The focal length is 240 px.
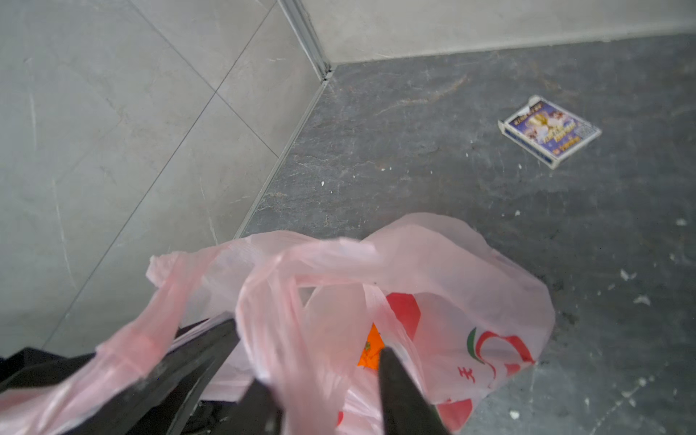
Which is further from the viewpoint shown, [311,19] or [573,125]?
[311,19]

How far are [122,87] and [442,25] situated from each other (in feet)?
1.950

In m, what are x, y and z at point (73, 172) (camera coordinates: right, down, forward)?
(-0.415, -0.069, 0.390)

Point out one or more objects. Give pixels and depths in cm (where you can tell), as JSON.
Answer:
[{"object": "orange fruit", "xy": [370, 349]}, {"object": "playing-card box", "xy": [550, 130], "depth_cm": 33.1}]

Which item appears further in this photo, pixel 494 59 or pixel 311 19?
pixel 311 19

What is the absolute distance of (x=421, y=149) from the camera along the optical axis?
1.433 feet

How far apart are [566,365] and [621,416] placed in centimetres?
4.5

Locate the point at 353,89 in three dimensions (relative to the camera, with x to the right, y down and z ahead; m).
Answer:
(0.051, -0.291, 0.591)

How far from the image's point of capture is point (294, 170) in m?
0.573

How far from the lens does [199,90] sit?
1.641 ft

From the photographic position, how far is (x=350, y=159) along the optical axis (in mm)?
505

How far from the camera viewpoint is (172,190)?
1.677 ft

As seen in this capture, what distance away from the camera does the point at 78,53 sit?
0.363m

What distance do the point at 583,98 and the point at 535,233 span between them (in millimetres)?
207

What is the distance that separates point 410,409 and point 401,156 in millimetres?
430

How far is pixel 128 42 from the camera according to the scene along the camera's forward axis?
15.82 inches

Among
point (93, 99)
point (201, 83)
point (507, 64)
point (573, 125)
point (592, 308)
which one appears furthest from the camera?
point (201, 83)

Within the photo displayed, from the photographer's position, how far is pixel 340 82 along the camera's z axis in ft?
2.062
